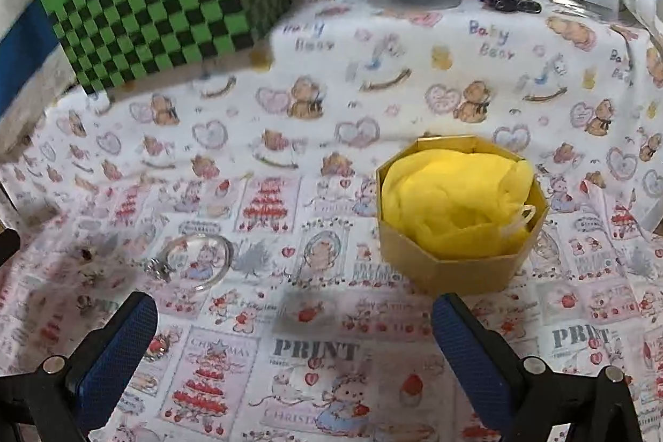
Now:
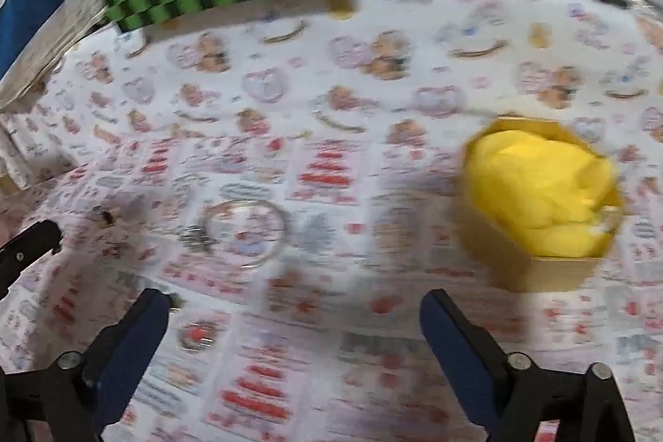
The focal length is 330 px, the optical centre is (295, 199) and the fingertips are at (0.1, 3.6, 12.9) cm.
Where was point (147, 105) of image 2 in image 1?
[117, 156]
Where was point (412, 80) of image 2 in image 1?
[330, 117]
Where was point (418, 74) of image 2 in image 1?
[334, 111]
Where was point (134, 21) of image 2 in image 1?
[98, 84]
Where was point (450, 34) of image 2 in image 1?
[356, 71]
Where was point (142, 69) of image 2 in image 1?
[110, 125]
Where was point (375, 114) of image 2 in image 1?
[305, 151]
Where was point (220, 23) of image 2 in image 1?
[167, 83]
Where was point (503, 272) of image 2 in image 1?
[422, 280]
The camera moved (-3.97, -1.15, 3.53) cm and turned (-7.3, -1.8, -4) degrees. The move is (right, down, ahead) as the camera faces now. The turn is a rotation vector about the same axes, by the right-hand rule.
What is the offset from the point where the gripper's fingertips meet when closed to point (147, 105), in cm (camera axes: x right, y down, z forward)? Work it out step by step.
In image 1: (117, 156)
Lens distortion: too large to triangulate
Depth ≈ 29.6 cm
Right of the camera ≈ -14.7 cm
Down from the camera ≈ -9.3 cm
Offset = (right, down, depth) - fingertips = (-14.7, -9.3, 29.6) - (0.1, 3.6, 12.9) = (-14.8, -12.9, 16.7) cm
If I closed now, would that point be between the fingertips? no
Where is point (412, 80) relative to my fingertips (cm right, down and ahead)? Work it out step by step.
In image 1: (330, 117)
Lens distortion: too large to triangulate
Depth ≈ 20.8 cm
Right of the camera ≈ 8.2 cm
Down from the camera ≈ -8.3 cm
Offset = (right, down, depth) - fingertips = (8.2, -8.3, 20.8) - (0.1, 3.6, 12.9) = (8.1, -11.9, 7.9) cm
If I closed now, would that point be between the fingertips? no
